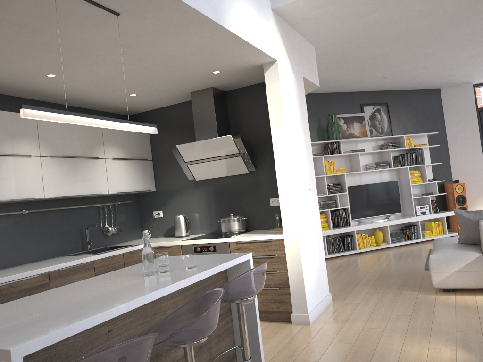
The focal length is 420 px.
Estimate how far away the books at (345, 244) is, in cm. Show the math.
Opposite edges: (345, 235), (345, 251)
True size: about 28.3 cm
Size in the image = 251 - 235 = 16 px
Distance = focal length * true size / size in the image = 420 * 28.3 / 16 = 742.9 cm
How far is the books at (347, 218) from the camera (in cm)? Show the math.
Opposite edges: (345, 209), (348, 226)
True size: about 32.4 cm
Size in the image = sqrt((348 - 345)^2 + (226 - 209)^2) = 17 px
Distance = focal length * true size / size in the image = 420 * 32.4 / 17 = 800.5 cm
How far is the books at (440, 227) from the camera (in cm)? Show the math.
Opposite edges: (438, 220), (440, 235)
True size: about 29.4 cm
Size in the image = sqrt((440 - 438)^2 + (235 - 220)^2) = 15 px
Distance = focal length * true size / size in the image = 420 * 29.4 / 15 = 823.2 cm
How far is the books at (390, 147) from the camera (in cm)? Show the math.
Opposite edges: (380, 148), (399, 146)
True size: about 36.5 cm
Size in the image = sqrt((399 - 380)^2 + (148 - 146)^2) = 19 px
Distance = focal length * true size / size in the image = 420 * 36.5 / 19 = 806.8 cm
